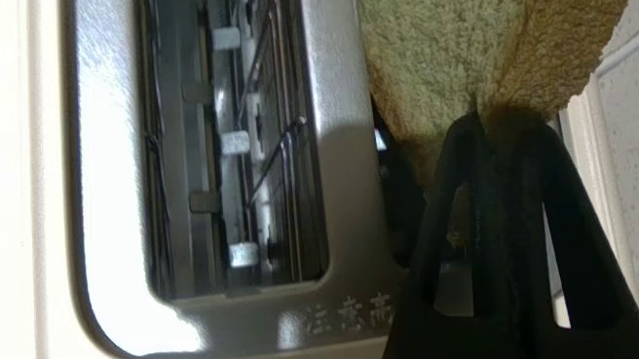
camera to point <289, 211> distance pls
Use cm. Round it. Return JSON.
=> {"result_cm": 14}
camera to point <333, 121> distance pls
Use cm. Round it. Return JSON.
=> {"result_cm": 13}
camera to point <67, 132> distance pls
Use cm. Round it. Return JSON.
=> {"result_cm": 11}
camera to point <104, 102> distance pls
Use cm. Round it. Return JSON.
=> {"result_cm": 12}
